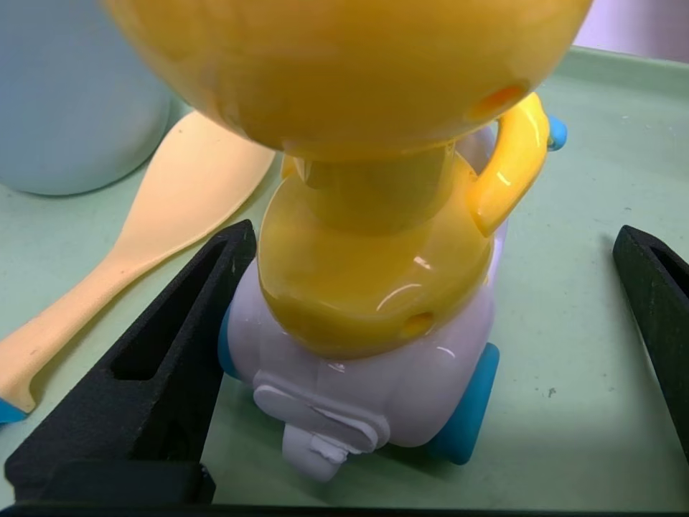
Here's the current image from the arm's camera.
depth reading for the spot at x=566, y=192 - 136 millimeters
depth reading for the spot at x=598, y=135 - 147 millimeters
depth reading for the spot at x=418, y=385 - 76 millimeters
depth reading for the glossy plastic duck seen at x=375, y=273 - 69 millimeters
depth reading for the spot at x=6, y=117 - 133 millimeters
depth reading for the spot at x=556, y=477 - 93 millimeters
